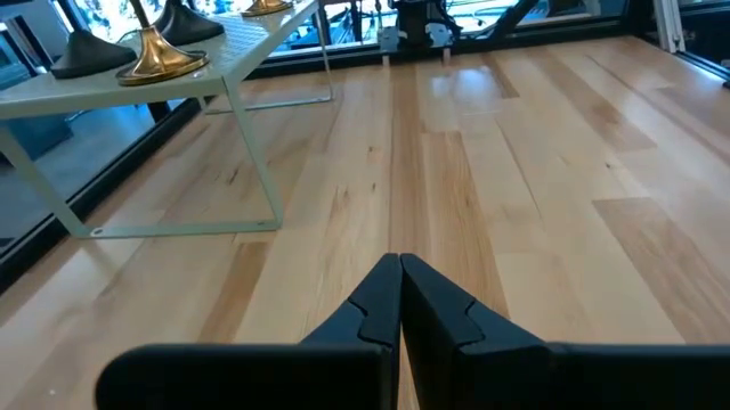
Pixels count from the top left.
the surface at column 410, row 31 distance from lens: 27 inches
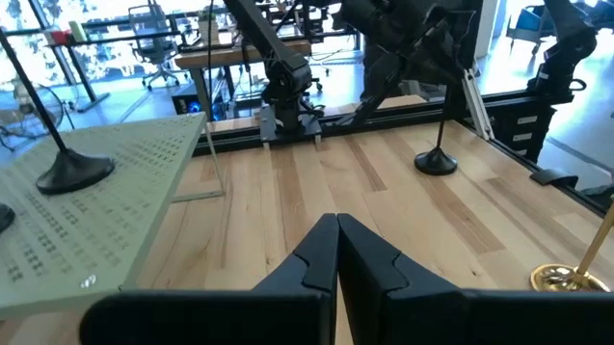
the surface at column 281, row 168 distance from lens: 24 inches
